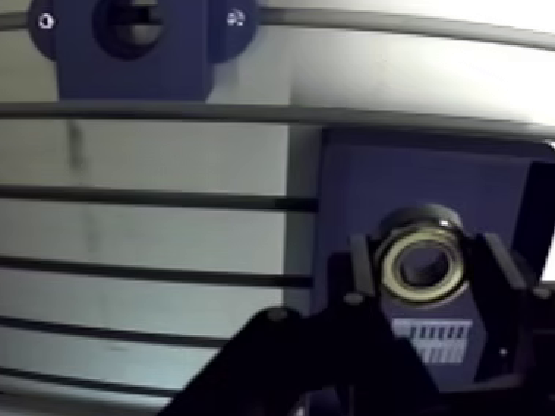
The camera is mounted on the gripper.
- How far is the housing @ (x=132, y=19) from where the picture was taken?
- The camera is 259mm from the housing @ (x=132, y=19).
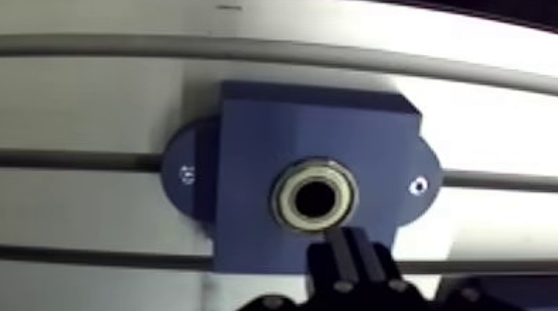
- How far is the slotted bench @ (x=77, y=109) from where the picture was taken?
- The camera is 210mm from the slotted bench @ (x=77, y=109).
